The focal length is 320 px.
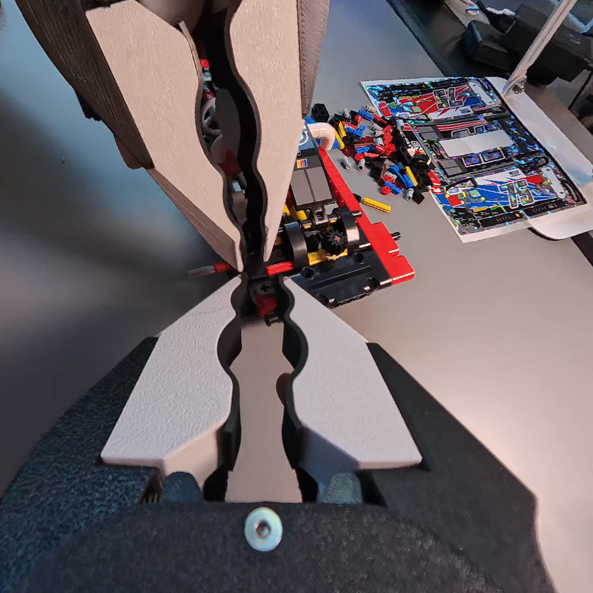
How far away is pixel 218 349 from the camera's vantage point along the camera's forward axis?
0.295 feet

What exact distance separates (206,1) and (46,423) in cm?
18.6

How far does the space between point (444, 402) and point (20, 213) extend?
0.933 ft

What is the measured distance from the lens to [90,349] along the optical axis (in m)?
0.155

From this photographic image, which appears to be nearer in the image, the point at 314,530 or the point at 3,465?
the point at 314,530

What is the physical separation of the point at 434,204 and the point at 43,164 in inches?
11.85

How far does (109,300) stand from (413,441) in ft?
0.550

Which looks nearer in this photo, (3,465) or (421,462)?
(421,462)

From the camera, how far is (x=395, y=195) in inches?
11.21

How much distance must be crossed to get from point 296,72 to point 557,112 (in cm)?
49.4

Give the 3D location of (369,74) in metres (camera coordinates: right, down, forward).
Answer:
(0.076, -0.240, 0.363)

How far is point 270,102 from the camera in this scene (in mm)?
116

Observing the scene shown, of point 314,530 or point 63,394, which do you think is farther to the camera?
point 63,394

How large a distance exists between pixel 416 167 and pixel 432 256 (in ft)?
0.299

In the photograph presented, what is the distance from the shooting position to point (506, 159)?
13.66 inches

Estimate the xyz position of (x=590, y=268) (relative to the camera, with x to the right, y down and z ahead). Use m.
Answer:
(0.263, -0.024, 0.319)

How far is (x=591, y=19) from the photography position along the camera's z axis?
322.9 cm

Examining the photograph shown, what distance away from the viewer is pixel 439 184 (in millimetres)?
300

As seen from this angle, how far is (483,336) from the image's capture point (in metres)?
0.243

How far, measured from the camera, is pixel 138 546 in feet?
0.144

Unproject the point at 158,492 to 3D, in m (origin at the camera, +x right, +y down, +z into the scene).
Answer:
(-0.027, 0.038, 0.058)
